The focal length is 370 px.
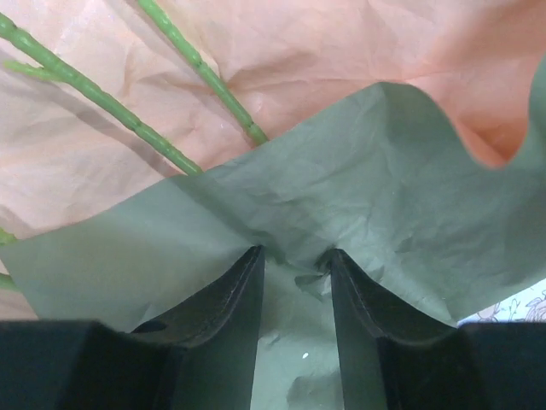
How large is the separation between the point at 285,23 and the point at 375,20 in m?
0.037

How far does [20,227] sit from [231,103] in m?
0.088

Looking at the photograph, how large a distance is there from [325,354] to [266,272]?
0.162 feet

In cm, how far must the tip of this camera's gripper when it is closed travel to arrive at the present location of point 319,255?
0.9

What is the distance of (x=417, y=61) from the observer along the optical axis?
0.149m

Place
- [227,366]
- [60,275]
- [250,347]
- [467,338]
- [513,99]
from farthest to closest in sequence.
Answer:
[513,99] → [60,275] → [250,347] → [227,366] → [467,338]

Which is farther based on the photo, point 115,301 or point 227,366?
point 115,301

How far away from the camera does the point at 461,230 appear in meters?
0.156

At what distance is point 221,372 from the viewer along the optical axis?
0.073 meters

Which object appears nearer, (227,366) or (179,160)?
(227,366)

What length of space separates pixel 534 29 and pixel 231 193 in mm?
152

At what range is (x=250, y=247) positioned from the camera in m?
0.147

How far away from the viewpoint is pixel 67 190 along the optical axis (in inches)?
5.47

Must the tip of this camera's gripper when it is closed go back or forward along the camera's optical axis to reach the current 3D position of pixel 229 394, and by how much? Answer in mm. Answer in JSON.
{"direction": "back", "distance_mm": 68}

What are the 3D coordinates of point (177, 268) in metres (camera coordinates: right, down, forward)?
(-0.035, 0.024, 0.141)

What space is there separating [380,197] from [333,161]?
2.7cm

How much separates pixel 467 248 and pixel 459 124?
55mm

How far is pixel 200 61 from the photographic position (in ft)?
0.456

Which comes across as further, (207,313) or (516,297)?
(516,297)

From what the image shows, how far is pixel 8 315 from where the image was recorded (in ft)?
0.464

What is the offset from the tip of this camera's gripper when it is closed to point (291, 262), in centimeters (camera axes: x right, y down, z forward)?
(-0.3, 0.3, 0.1)

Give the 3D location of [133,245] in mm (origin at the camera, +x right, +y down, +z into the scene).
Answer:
(-50, 15, 138)

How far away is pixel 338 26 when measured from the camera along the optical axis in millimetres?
144

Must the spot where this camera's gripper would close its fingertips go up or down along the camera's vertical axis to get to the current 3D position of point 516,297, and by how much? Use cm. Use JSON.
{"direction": "down", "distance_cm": 2.8}

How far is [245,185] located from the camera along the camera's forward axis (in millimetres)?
137

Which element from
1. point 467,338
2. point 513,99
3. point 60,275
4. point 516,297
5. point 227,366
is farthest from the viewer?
point 516,297

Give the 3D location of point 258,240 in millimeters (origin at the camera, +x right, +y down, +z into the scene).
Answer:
(-5, 14, 146)
